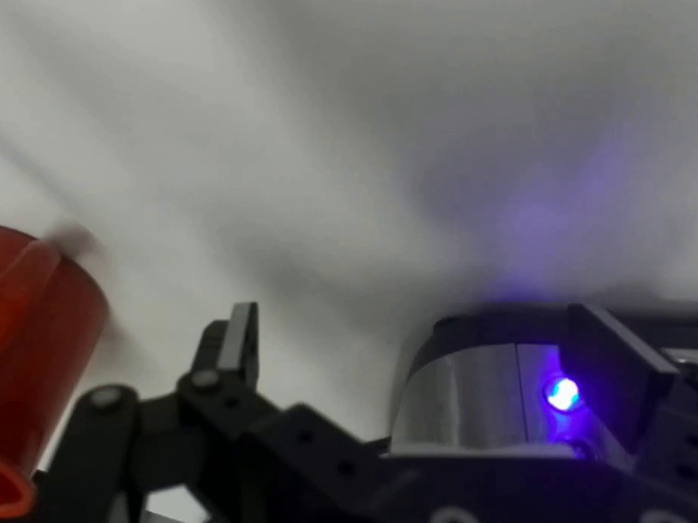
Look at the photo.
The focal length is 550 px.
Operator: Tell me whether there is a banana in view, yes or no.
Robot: No, there isn't.
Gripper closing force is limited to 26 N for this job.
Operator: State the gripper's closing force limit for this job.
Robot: 26 N
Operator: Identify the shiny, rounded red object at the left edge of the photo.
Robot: It looks like a red mug or cup.
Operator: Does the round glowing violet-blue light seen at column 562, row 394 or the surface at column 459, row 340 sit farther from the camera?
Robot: The surface at column 459, row 340.
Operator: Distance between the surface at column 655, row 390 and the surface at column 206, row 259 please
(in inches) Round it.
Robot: 6 inches.
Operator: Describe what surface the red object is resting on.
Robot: The red object is on a pale, whitish surface.
